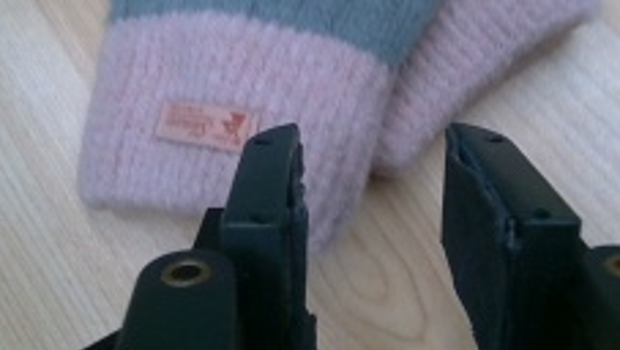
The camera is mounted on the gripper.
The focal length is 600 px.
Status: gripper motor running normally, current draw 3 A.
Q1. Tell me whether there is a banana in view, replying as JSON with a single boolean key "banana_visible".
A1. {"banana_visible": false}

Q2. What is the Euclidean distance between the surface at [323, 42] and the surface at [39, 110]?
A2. Close to 91 mm.

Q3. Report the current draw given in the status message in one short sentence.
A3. The current draw is 3 A.

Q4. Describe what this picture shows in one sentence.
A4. A black two-fingered gripper is open in front of a fuzzy pink and grey-blue knitted item with a small pink label, lying on a light wood-grain surface.

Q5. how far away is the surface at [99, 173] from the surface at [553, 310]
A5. Straight line: 125 mm.

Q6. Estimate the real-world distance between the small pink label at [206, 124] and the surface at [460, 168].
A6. I get 80 mm.

